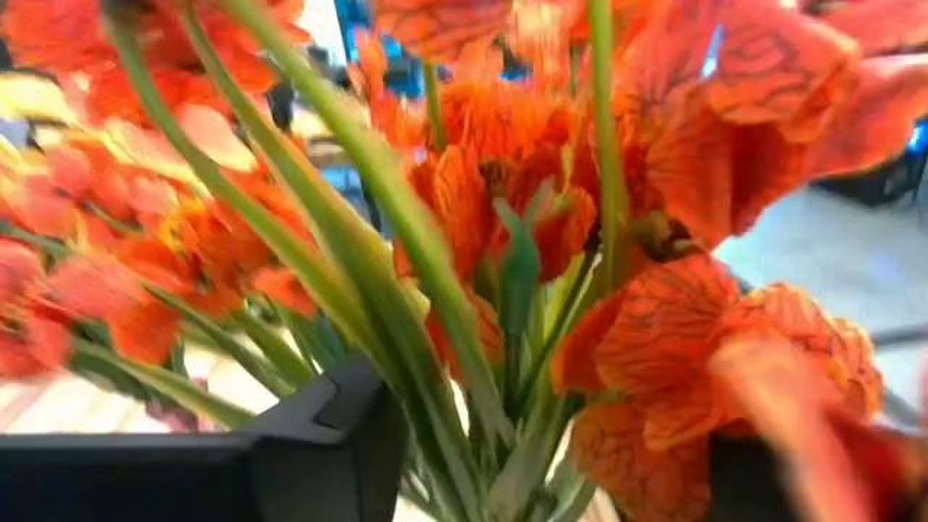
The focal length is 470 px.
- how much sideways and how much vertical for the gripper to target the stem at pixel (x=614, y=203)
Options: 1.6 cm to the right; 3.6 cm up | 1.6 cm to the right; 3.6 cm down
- 1.6 cm to the right; 3.6 cm up
